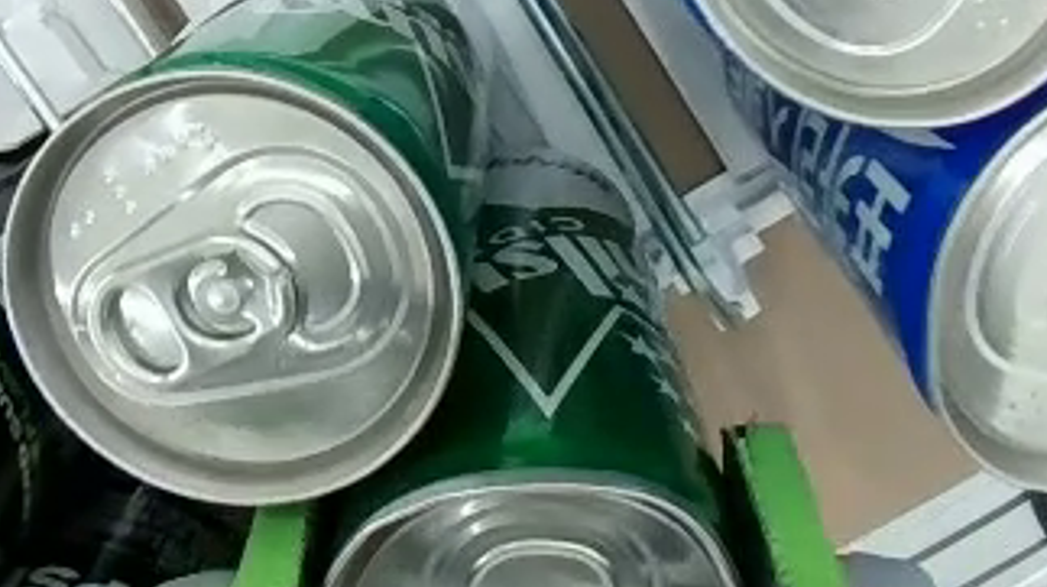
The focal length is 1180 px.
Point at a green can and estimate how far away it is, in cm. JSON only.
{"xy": [238, 238], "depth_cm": 12.2}
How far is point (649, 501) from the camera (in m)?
0.11
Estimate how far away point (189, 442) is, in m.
0.13
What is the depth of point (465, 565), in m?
0.12
